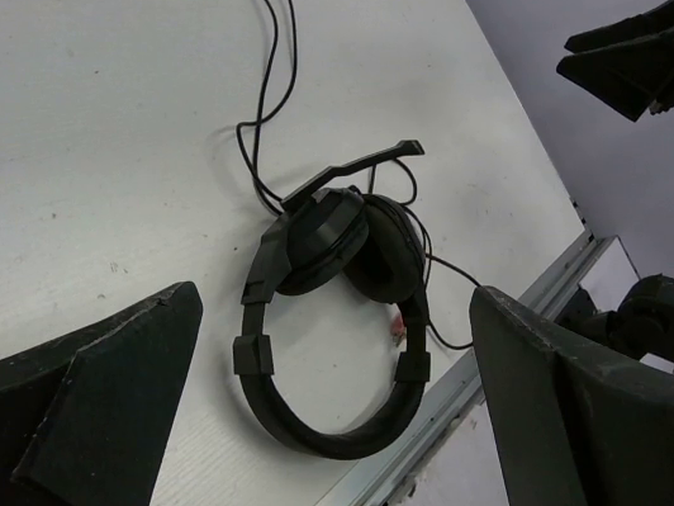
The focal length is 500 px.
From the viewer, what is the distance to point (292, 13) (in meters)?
0.483

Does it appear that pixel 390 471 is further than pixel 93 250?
Yes

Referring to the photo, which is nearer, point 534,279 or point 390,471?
point 390,471

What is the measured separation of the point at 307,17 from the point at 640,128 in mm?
530

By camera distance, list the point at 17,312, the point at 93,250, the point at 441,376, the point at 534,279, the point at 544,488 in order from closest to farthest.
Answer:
the point at 544,488
the point at 17,312
the point at 93,250
the point at 441,376
the point at 534,279

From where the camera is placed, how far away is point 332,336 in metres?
0.396

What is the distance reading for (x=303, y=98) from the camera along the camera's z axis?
458 millimetres

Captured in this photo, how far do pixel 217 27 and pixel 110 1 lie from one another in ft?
0.282

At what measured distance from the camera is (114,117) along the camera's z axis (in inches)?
13.36

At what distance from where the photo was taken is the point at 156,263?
328 millimetres

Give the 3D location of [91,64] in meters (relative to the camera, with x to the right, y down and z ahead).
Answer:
(-0.169, -0.130, 0.341)

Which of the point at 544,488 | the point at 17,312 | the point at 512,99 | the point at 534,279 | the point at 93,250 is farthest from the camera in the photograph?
the point at 512,99

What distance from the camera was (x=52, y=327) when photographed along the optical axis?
28.0 cm

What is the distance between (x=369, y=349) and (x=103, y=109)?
0.267 metres

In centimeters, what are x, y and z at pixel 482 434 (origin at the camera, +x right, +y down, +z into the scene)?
(13.5, 16.8, 46.1)

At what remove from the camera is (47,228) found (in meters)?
0.294

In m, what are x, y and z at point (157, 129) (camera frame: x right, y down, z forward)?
(-0.128, -0.088, 0.356)

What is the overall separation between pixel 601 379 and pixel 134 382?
0.094 metres

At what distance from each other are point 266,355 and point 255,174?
0.154 metres

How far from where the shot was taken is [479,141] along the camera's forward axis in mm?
632

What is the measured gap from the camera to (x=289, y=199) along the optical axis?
0.354 metres

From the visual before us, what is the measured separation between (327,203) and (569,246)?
0.484 m

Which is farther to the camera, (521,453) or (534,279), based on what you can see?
(534,279)
